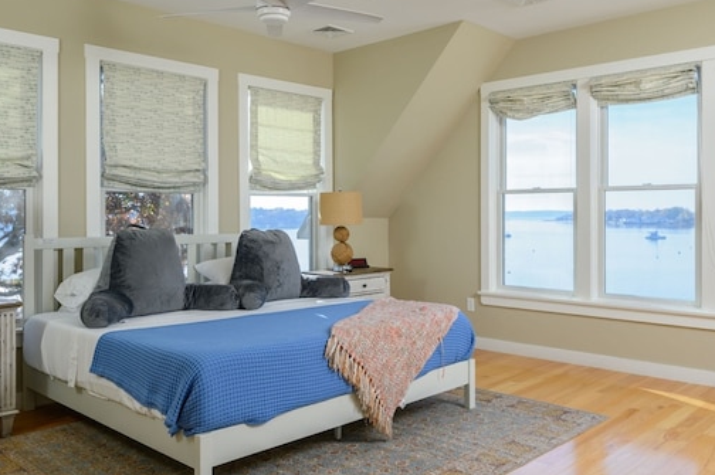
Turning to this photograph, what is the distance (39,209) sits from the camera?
4.18 metres

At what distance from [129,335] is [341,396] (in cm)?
106

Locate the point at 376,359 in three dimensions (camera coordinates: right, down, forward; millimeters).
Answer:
(98, 613, 3249)

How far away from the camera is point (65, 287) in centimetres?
396

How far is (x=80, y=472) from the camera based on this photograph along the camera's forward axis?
303cm

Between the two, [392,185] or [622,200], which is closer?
[622,200]

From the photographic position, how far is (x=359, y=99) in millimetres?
5708

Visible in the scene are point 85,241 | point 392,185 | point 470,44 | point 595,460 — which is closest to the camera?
point 595,460

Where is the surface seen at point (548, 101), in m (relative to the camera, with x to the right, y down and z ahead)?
(1.56, -1.11, 5.17)

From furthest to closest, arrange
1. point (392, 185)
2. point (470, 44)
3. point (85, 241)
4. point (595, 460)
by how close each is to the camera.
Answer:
point (392, 185), point (470, 44), point (85, 241), point (595, 460)

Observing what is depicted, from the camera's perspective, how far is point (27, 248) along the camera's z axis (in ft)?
13.0

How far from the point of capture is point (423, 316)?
3.60 metres

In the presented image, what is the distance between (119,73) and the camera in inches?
178

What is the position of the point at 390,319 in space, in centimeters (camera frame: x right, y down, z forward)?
(18, 44, 348)

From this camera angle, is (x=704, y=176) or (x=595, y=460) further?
(x=704, y=176)

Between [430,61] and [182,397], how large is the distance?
347cm

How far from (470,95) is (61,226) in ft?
11.2

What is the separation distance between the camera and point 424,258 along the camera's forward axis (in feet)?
20.1

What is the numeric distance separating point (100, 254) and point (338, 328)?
198cm

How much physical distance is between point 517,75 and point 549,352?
92.4 inches

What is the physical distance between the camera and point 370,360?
3.22 m

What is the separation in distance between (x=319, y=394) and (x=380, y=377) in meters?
0.37
